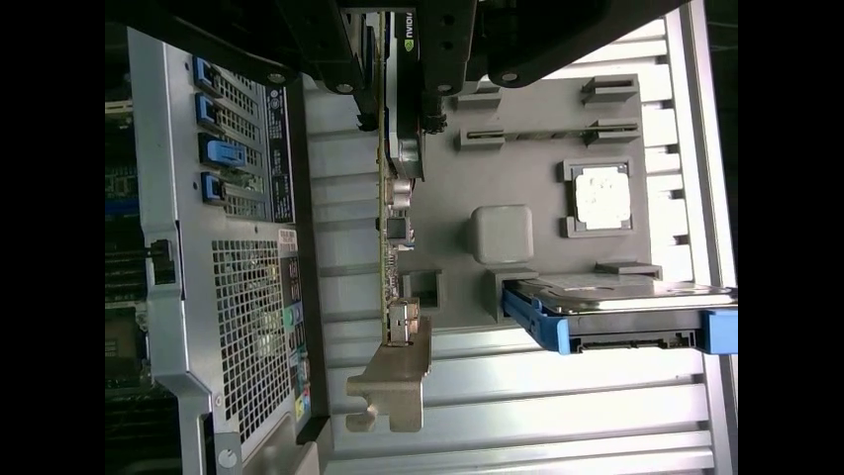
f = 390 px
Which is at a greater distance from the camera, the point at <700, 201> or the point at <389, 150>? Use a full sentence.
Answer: Of the two, the point at <700, 201> and the point at <389, 150>, the farther is the point at <700, 201>.
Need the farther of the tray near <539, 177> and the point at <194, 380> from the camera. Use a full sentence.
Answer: Of the two, the tray near <539, 177> and the point at <194, 380>, the farther is the tray near <539, 177>.
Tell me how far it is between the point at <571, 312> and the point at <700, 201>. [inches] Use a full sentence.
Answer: distance from the point at <571, 312> to the point at <700, 201> is roughly 9.4 in
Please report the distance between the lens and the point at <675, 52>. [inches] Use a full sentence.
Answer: The camera is separated from the point at <675, 52> by 13.4 in.
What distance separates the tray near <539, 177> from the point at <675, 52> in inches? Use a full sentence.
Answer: The real-world distance between the tray near <539, 177> and the point at <675, 52> is approximately 6.6 in.
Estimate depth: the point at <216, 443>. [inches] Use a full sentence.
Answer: From where the picture was taken, the point at <216, 443> is about 7.3 in away.
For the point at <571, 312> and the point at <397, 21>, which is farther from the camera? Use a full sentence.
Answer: Of the point at <571, 312> and the point at <397, 21>, the one sitting further away is the point at <571, 312>.
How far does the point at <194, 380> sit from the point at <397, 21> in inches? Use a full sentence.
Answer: Going straight from the point at <397, 21> to the point at <194, 380> covers 6.9 in.
